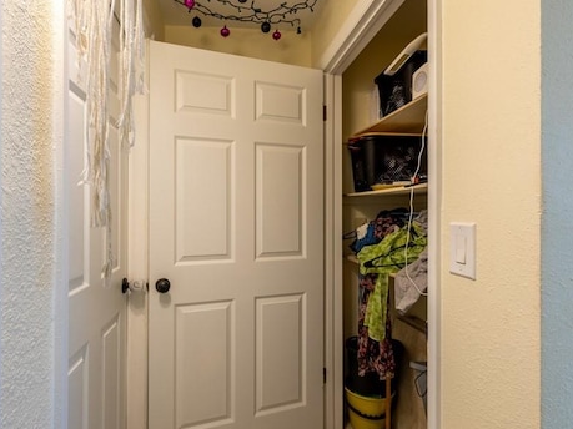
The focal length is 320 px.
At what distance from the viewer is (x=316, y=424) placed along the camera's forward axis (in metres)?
1.60

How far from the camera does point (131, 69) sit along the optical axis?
78cm

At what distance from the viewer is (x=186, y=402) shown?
4.54ft

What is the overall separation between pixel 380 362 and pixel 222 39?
6.39ft

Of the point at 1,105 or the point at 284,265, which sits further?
the point at 284,265

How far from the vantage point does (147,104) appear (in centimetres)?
136

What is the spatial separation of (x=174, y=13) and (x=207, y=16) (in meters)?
0.18

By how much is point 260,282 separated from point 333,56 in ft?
3.72

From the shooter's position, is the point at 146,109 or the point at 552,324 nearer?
the point at 552,324

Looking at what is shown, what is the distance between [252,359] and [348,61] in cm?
150

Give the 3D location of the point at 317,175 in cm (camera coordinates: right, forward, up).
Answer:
(16, 165, 20)

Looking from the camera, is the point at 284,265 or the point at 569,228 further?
the point at 284,265

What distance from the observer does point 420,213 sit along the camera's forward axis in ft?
4.60

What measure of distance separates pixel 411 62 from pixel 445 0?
0.59 meters

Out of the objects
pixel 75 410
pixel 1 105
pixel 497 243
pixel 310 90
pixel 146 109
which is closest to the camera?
pixel 1 105

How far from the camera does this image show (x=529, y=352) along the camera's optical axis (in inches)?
21.3

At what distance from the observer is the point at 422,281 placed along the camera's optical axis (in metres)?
1.22

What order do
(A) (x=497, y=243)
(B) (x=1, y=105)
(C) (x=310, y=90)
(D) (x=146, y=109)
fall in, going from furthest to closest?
(C) (x=310, y=90), (D) (x=146, y=109), (A) (x=497, y=243), (B) (x=1, y=105)

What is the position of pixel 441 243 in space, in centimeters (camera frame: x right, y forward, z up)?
(37, 78, -7)

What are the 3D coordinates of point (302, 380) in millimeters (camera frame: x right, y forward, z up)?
(80, 1589, -840)

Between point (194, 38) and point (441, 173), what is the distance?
171cm

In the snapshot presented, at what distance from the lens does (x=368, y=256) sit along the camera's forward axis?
1469 mm

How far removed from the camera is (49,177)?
0.70m
